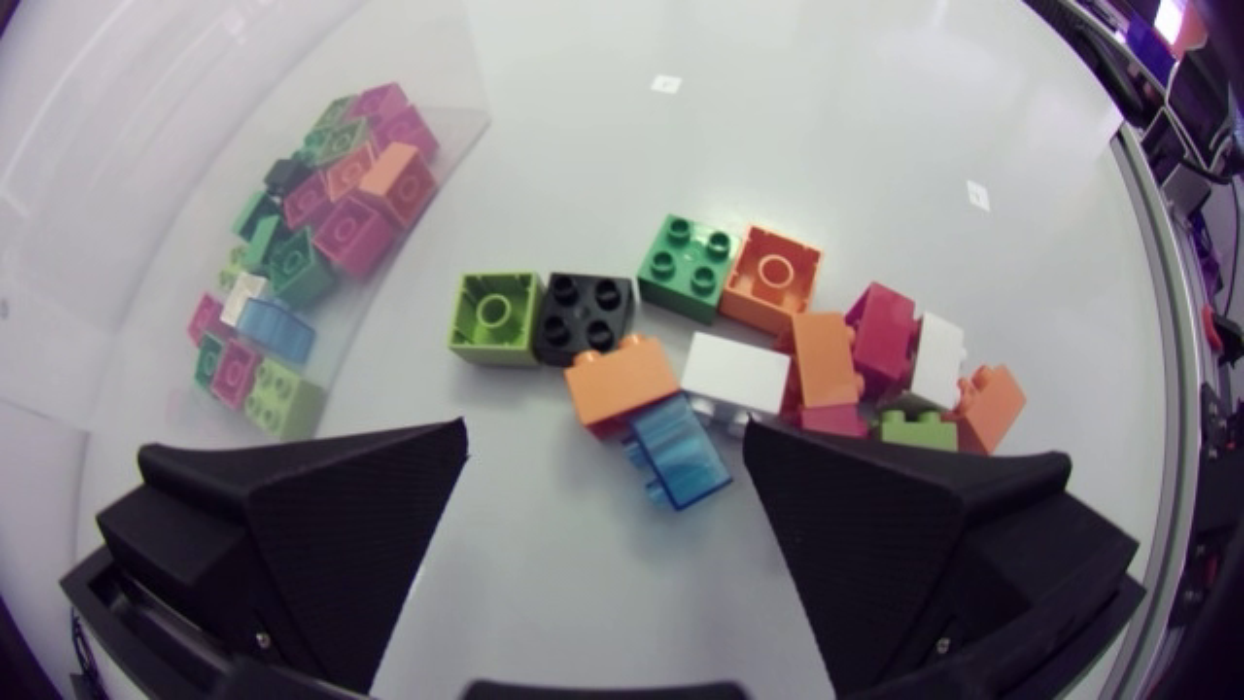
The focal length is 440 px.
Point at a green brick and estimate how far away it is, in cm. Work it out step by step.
Pixel: (691, 263)
Opposite edges: (645, 254), (724, 281)
Apparent size = sqrt((724 - 645)^2 + (281 - 254)^2) = 83 px
Physical size: about 3.1 cm
Distance = focal length * physical size / apparent size = 440 * 3.1 / 83 = 16.4 cm
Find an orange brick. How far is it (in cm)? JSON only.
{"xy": [619, 380], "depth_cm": 13.5}
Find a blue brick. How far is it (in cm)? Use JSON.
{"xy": [681, 452], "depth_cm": 12.4}
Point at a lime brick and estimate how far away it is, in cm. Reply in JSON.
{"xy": [496, 315], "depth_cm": 16.9}
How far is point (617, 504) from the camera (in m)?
0.148
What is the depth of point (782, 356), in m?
0.129
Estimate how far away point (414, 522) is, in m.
0.075
